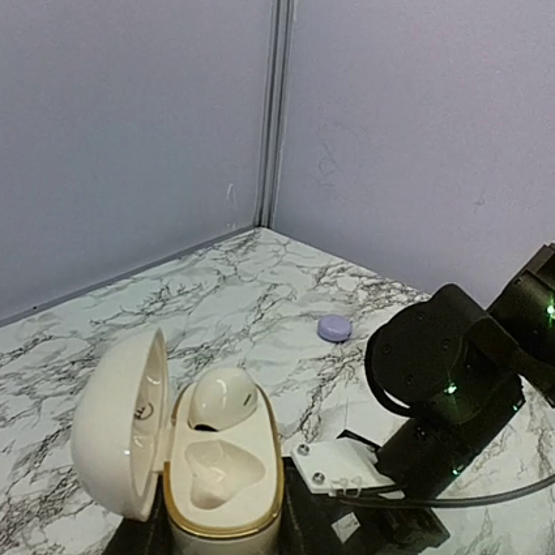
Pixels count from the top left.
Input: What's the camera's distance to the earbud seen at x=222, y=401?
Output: About 9.3cm
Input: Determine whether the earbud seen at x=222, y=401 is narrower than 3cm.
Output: Yes
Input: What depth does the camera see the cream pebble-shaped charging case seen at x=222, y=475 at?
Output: About 7.7cm
